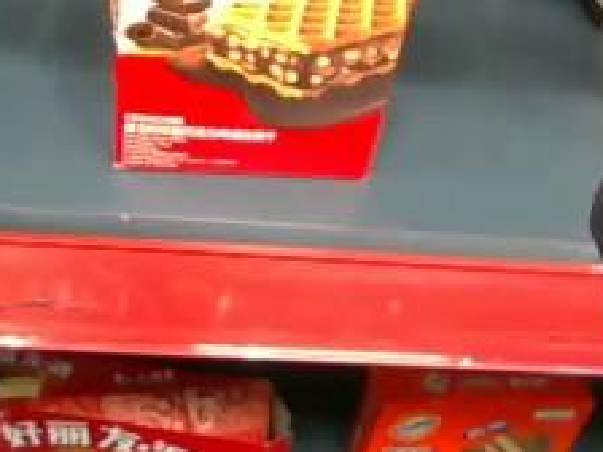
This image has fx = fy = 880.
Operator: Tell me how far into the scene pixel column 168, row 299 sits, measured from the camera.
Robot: ~299 mm
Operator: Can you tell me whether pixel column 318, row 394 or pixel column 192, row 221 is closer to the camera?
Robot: pixel column 192, row 221
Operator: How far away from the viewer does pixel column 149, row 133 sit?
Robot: ~308 mm
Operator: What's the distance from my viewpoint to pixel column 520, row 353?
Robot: ~338 mm
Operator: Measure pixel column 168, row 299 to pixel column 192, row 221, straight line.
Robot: ~28 mm
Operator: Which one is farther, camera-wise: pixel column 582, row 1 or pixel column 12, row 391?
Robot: pixel column 12, row 391
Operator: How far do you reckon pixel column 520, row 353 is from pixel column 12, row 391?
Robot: ~373 mm
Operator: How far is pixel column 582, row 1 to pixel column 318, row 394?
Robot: ~383 mm
